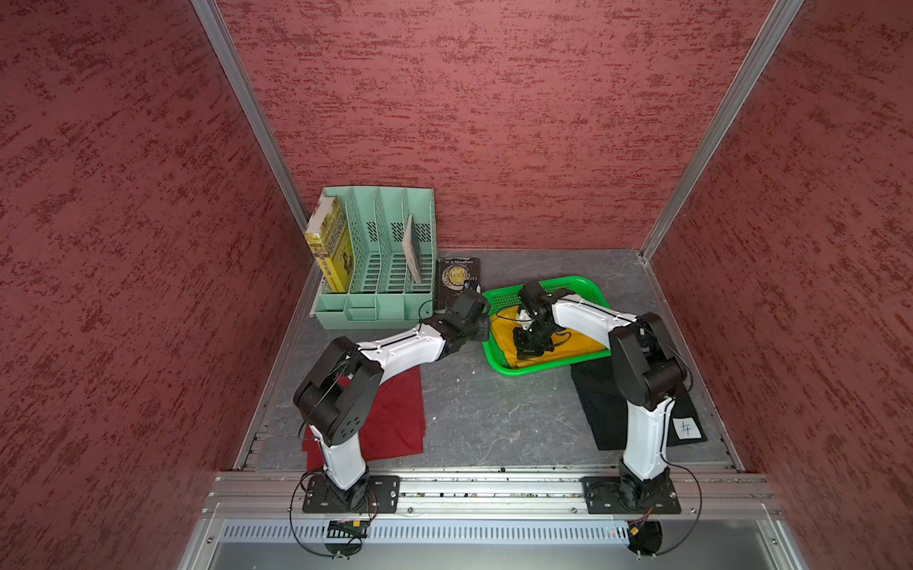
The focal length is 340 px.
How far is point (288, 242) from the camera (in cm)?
107.6
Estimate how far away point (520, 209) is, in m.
1.134
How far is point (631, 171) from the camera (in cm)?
102.0
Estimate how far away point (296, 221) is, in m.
1.123
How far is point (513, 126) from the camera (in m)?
0.917
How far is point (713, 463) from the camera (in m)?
0.814
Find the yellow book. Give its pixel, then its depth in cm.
(328, 239), 94.9 cm
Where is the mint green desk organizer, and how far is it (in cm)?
(383, 294), 100.4 cm
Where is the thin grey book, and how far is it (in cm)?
(410, 242), 99.9 cm
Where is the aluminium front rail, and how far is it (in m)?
(723, 492), 0.775 m
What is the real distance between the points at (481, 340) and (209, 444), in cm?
64.2
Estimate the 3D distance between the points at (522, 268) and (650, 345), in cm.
63.3
